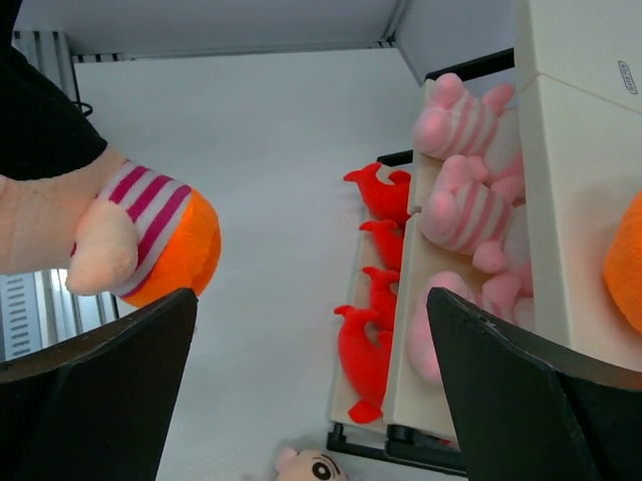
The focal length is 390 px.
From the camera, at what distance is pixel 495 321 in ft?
0.357

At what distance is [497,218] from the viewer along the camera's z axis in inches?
15.50

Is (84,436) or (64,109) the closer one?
(84,436)

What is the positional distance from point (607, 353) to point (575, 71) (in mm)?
218

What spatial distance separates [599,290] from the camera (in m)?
0.201

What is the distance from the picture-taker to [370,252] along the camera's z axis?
651 mm

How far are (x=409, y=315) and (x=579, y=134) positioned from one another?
212 mm

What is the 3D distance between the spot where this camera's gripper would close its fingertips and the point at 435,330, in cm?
4.7

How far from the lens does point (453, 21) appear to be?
81.3 cm

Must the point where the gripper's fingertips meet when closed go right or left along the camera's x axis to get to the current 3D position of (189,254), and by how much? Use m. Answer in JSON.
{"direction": "left", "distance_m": 0.062}

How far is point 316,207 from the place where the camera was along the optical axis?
70.0 cm

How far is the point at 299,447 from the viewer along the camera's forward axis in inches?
20.76

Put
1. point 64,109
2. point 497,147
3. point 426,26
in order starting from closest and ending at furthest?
point 64,109 → point 497,147 → point 426,26

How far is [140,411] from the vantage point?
0.339ft

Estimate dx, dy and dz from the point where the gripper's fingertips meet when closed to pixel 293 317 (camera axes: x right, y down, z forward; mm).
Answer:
(-38, 92, 455)

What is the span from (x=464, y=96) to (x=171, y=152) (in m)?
0.479

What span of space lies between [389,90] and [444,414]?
730 mm

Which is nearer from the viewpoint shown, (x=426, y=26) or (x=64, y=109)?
(x=64, y=109)

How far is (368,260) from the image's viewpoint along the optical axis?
645 mm

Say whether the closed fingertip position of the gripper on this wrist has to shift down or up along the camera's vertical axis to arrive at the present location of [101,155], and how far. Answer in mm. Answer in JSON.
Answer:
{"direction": "up", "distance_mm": 61}

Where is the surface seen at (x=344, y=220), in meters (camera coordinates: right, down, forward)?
(0.042, -0.041, 0.703)

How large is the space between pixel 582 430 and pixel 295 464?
46.4 cm

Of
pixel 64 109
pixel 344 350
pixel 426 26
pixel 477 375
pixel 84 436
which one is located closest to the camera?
pixel 84 436

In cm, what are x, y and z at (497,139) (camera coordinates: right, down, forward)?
(20.6, -12.2, 45.7)

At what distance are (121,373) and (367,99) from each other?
0.849m

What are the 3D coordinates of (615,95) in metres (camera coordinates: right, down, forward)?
(0.222, -0.112, 0.292)

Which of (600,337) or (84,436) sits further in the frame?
(600,337)
